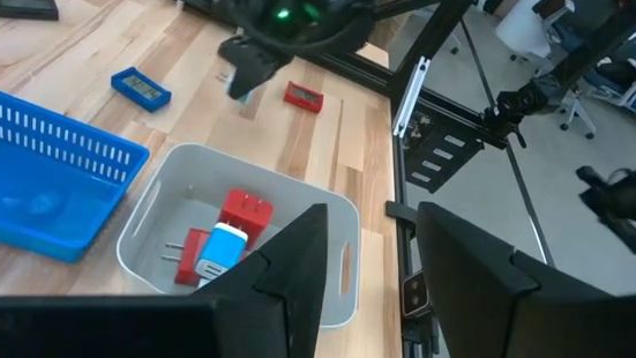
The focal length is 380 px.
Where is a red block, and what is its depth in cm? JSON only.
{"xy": [246, 211], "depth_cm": 36.1}
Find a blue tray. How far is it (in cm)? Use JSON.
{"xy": [54, 168], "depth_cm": 36.2}
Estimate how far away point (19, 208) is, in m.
0.327
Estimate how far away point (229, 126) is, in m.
0.508
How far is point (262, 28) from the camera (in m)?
0.363
